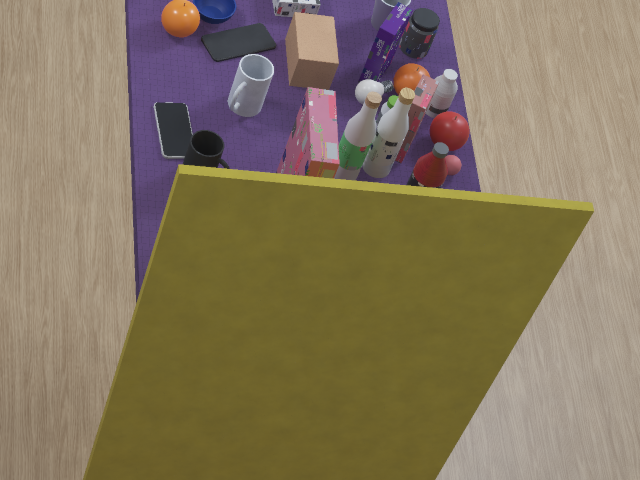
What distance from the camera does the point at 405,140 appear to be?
12.549 feet

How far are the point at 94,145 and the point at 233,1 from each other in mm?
1036

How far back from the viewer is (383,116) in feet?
12.274

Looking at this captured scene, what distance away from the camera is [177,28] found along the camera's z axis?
388.8 cm

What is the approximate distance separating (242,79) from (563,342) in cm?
150.3

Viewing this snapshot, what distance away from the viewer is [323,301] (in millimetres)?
3475

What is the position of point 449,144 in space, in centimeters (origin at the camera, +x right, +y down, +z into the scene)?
(27.0, -19.9, 388.5)

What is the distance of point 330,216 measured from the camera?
3.269 m

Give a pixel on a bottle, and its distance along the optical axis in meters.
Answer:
(443, 93), 3.922 meters

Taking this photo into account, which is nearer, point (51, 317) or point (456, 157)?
point (456, 157)

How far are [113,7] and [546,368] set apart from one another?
1.576 meters

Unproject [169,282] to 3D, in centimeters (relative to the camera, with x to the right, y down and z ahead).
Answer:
(-27.3, 7.7, 338.3)

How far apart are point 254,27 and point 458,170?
54.5cm

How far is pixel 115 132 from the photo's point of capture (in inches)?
194.89

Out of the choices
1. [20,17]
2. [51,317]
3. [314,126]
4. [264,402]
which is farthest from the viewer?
[20,17]

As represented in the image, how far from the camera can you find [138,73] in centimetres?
384.5

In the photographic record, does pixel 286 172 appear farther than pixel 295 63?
No

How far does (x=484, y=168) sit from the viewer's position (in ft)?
17.096

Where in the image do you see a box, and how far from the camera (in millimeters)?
(386,43), 3879 millimeters
